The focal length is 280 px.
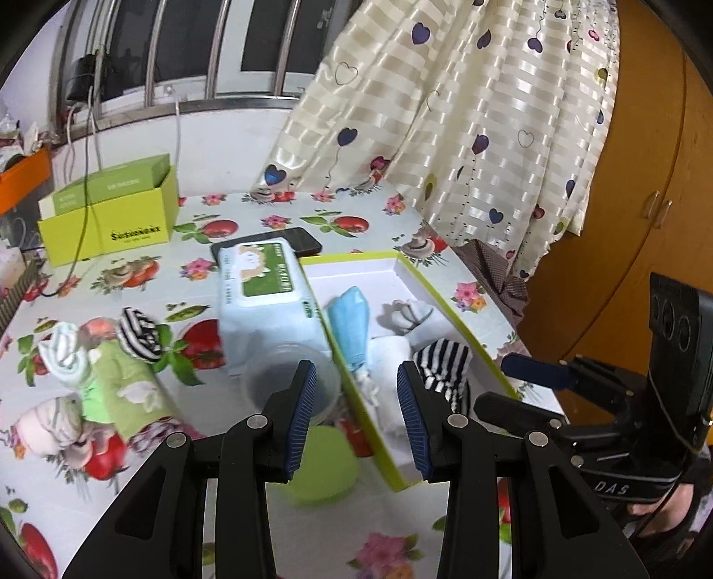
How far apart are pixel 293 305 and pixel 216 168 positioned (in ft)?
1.44

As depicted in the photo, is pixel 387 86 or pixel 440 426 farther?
pixel 387 86

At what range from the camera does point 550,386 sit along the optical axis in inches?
6.10

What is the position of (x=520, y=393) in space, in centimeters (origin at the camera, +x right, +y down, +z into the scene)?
(20.0, 12.4, 27.6)

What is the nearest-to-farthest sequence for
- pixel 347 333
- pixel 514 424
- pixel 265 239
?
pixel 514 424 < pixel 347 333 < pixel 265 239

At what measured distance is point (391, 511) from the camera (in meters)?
0.16

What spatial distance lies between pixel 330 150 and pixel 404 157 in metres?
0.18

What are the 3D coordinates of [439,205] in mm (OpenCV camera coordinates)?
(202, -206, 634)

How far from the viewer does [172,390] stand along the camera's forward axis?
0.20 m

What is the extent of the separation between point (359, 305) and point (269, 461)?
0.21 m

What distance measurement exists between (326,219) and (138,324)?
1.298 feet

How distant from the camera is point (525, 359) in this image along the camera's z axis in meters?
0.17

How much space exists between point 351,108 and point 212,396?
50.7 centimetres

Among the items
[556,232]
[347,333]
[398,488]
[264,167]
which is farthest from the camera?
[556,232]

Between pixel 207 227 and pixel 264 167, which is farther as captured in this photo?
pixel 264 167

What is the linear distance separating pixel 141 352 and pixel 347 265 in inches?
10.82

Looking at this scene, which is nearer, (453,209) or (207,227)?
(207,227)

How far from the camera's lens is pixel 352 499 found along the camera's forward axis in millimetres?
169

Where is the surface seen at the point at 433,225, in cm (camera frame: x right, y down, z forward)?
(19.7, -16.4, 67.4)

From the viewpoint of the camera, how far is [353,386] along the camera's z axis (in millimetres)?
218

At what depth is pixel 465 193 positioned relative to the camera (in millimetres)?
734

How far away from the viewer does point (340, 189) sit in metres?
0.62

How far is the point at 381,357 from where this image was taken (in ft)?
0.85
